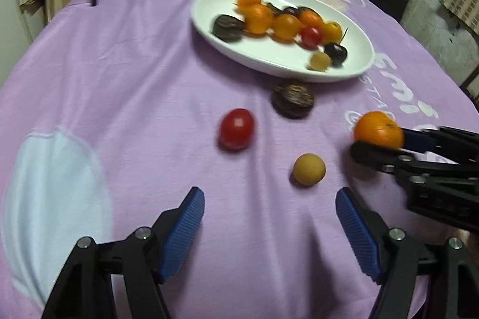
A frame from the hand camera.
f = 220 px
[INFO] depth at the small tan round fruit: 15.1 cm
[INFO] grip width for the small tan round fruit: 2.4 cm
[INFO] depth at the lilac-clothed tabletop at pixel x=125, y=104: 16.2 cm
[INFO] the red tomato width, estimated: 2.7 cm
